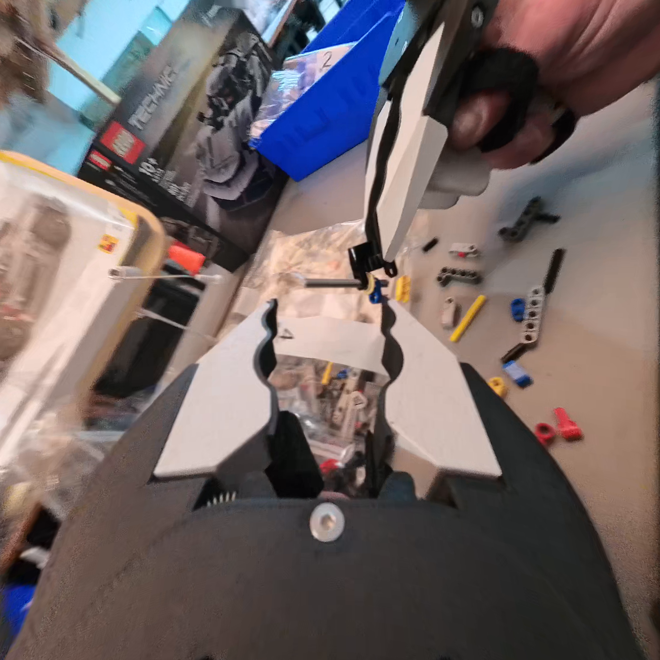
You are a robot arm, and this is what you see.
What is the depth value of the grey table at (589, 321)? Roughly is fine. about 6 inches
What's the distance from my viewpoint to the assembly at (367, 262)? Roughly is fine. about 6 inches
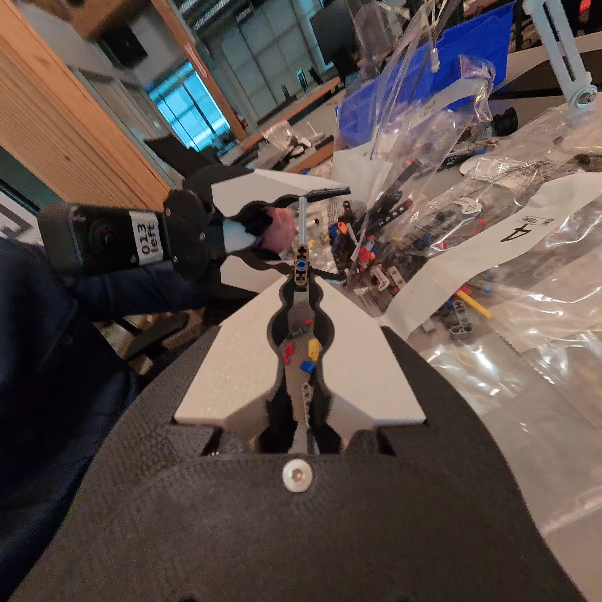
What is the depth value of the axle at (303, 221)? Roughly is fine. about 6 inches
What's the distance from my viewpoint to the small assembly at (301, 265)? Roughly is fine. about 6 inches
